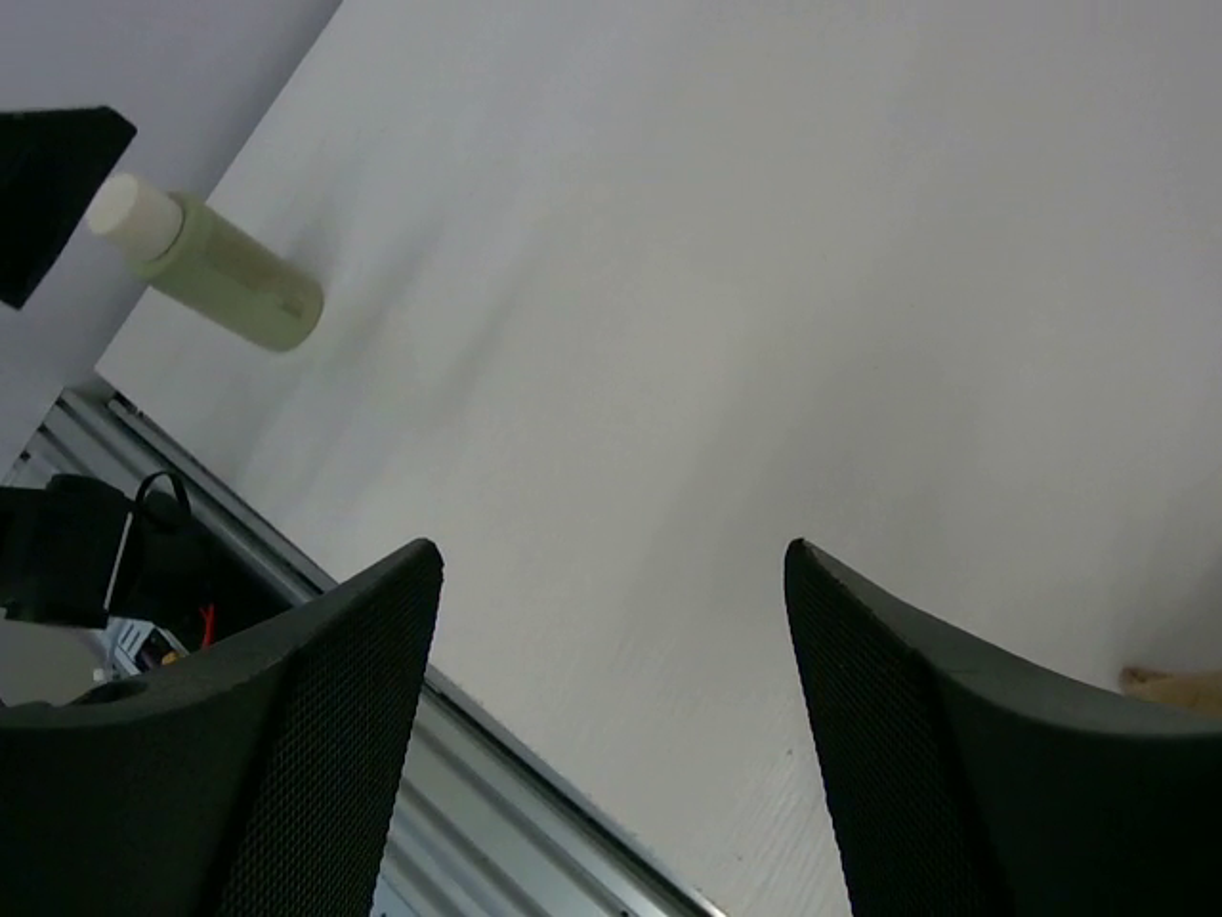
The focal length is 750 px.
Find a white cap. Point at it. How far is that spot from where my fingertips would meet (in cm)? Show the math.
Where the fingertips would meet: at (613, 548), depth ≈ 14.9 cm
White cap: at (134, 214), depth ≈ 47.8 cm
Forward = object depth - fingertip depth = 47.8 - 14.9 = 32.9 cm
Right of the fingertips ≈ -31.3 cm
Down from the fingertips ≈ -17.8 cm
Distance = √(forward² + right² + down²) = √(32.9² + (-31.3)² + (-17.8)²) = 48.8 cm
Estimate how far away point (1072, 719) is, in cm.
6.4
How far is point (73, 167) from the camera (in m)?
0.277
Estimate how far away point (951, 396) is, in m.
0.382
